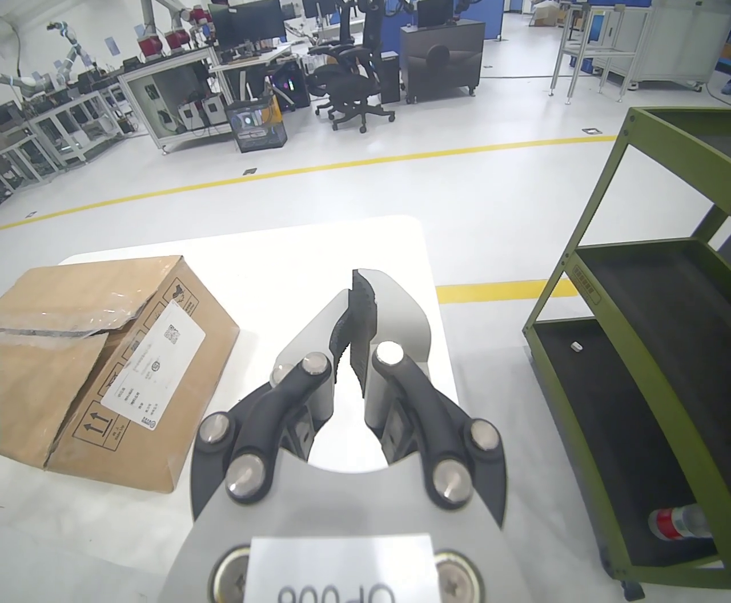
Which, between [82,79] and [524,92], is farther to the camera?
[82,79]

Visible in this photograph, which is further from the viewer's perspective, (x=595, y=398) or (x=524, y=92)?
(x=524, y=92)

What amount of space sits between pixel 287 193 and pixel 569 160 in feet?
6.526

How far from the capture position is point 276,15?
2.573 metres

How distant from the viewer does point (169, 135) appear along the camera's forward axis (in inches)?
119.15

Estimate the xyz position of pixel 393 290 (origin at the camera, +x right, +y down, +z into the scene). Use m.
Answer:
(0.015, 0.000, 0.110)

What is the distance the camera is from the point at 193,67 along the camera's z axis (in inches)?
110.40

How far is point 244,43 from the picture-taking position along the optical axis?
8.309ft

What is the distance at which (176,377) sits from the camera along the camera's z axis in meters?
0.323

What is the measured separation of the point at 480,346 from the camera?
3.222 ft

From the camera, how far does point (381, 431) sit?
0.306ft

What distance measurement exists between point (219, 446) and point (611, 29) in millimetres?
4422

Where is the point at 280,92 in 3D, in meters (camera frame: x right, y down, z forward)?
(-0.873, -2.356, 3.164)

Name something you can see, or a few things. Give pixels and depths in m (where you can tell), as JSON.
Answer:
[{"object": "green three-shelf cart", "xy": [657, 342]}, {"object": "bottle", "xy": [681, 523]}, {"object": "box", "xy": [85, 321], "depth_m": 0.281}]

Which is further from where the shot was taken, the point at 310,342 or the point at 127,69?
the point at 127,69

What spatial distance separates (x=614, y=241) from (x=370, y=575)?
1.641 metres

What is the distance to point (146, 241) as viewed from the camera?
1.884 metres

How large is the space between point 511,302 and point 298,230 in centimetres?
91.4
